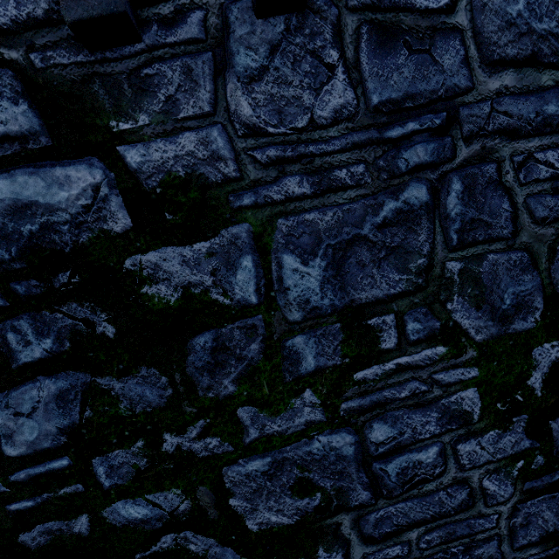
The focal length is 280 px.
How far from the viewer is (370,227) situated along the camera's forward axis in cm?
196

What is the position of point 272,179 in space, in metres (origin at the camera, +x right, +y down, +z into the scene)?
(-0.05, -0.66, 1.84)

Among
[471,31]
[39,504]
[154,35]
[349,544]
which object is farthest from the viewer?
[349,544]

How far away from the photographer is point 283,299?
6.45 ft

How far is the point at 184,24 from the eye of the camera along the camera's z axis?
64.9 inches

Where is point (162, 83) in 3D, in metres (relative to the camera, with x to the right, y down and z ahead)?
(-0.71, -1.18, 1.68)

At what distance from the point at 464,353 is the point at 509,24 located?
230cm

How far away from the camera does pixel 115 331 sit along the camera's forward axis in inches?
73.6

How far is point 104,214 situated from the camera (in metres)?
1.75

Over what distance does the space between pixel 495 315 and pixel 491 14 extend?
2.08 metres

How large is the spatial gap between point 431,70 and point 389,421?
2538 mm

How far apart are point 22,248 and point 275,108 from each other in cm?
180

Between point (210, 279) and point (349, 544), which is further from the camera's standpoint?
point (349, 544)

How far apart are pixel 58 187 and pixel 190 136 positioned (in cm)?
86

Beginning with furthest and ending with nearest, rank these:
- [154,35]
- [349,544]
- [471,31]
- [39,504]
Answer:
[349,544] > [39,504] > [471,31] > [154,35]

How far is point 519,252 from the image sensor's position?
2123mm

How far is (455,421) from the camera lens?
2287 millimetres

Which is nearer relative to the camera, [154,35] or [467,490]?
[154,35]

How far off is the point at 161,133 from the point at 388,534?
3.55 m

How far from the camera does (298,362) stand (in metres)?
2.05

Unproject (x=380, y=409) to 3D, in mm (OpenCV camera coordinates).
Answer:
(790, 1016, 2189)

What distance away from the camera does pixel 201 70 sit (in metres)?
1.69
